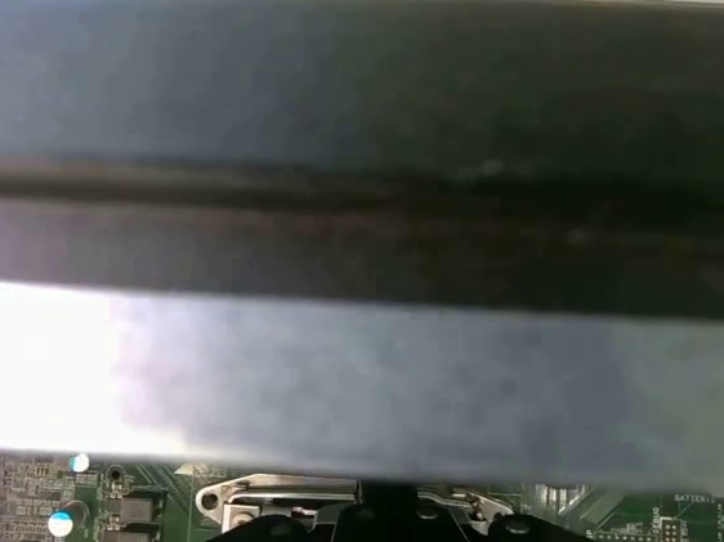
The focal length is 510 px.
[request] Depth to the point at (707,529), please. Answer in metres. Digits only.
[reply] 0.162
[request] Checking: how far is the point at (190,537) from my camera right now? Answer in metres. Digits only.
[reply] 0.161
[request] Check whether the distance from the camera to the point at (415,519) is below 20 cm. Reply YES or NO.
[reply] YES.
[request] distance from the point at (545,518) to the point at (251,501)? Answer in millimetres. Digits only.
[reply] 95
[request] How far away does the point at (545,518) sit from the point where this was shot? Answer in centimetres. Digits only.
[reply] 16.3
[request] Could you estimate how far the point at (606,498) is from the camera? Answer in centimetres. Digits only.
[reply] 16.3
